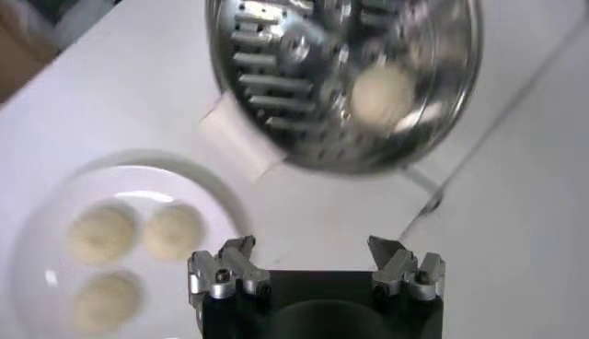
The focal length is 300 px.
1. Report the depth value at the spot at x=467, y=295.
roughly 49.9 cm
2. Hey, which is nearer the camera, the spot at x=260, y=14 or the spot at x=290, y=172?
the spot at x=260, y=14
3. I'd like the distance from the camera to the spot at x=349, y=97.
roughly 37.1 cm
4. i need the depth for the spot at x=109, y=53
roughly 43.7 cm
